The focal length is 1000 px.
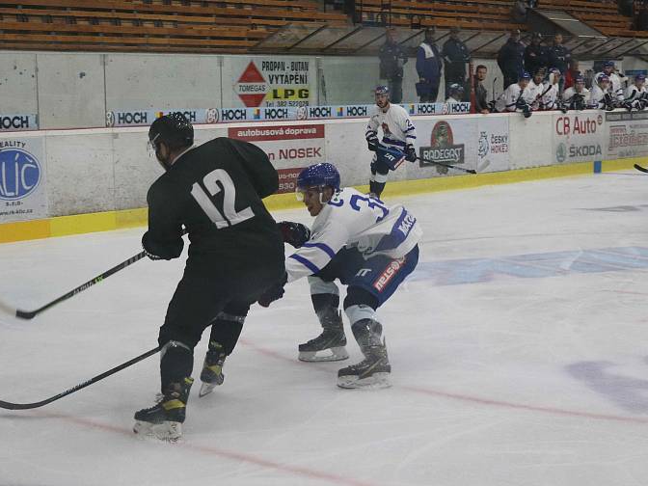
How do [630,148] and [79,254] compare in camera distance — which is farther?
[630,148]

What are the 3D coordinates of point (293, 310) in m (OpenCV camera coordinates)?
(-0.19, 0.41, 6.09)

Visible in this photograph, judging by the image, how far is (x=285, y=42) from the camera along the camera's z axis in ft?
49.7

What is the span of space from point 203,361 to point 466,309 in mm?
1974

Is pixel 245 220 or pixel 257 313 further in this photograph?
pixel 257 313

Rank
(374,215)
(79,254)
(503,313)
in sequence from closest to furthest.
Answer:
(374,215)
(503,313)
(79,254)

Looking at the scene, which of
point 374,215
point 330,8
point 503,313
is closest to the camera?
point 374,215

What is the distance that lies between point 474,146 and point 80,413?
435 inches

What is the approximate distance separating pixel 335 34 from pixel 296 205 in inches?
173

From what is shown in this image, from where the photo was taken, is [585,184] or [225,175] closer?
[225,175]

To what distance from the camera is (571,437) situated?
3648 mm

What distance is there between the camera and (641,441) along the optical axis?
3.60 m

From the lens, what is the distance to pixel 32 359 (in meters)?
4.98

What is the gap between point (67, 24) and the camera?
1309 cm

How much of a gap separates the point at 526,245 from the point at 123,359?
4.70 metres

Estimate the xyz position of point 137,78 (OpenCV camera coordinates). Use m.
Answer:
(-2.50, -2.20, 13.34)

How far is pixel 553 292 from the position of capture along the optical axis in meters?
6.51

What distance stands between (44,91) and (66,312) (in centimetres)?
702

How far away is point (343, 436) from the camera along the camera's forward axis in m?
3.71

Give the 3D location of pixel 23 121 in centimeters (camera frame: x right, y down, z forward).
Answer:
(-286, -116, 947)

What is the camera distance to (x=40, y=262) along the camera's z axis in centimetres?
805

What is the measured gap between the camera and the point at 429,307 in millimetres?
6113

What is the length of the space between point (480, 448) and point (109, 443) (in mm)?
1349
